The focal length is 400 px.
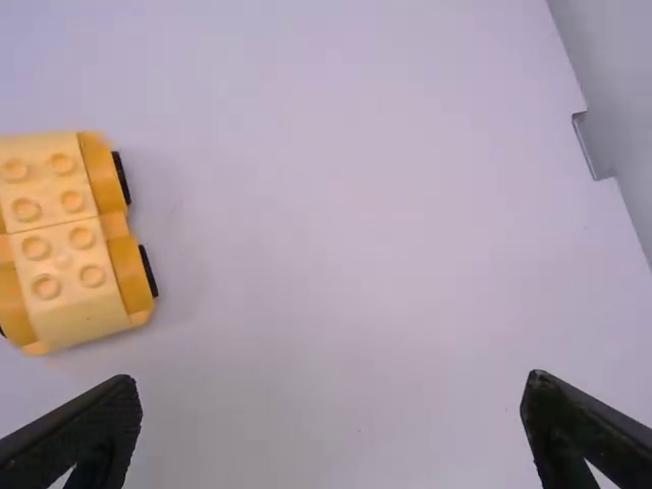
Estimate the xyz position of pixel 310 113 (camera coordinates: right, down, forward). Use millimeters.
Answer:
(-11, -87, 256)

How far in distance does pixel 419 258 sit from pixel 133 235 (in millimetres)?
172

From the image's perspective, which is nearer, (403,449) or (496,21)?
(403,449)

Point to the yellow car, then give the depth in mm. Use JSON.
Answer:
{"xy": [66, 239], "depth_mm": 158}

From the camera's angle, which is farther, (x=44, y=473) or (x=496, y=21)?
(x=496, y=21)

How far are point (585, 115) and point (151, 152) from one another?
0.378 m

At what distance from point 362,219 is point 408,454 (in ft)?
0.474

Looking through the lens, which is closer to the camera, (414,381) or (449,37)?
(414,381)

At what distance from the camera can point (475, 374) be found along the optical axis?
0.264m

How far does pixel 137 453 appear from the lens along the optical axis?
186mm

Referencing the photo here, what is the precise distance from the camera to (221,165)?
0.746 feet

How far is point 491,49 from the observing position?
33.5cm

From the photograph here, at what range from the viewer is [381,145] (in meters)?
0.272

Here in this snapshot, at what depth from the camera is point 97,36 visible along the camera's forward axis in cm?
21.5

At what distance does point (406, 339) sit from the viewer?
250 millimetres

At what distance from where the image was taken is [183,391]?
0.649 ft

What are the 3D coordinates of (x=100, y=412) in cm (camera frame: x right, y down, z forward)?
(-4.6, 3.3, 8.0)

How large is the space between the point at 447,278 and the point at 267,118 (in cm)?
15.7
